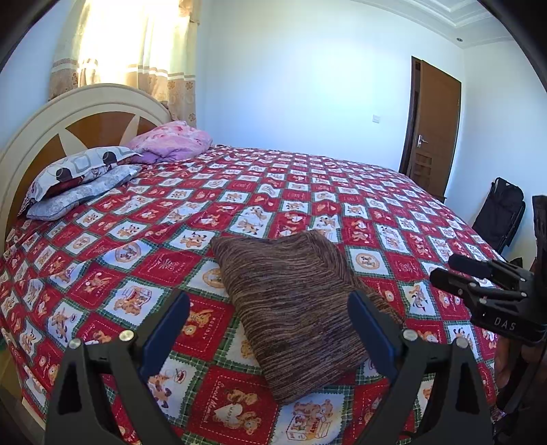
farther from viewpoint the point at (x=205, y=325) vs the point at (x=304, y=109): point at (x=304, y=109)
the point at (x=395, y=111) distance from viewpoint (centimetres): 183.0
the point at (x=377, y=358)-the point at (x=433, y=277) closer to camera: point at (x=377, y=358)
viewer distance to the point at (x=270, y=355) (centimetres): 18.7
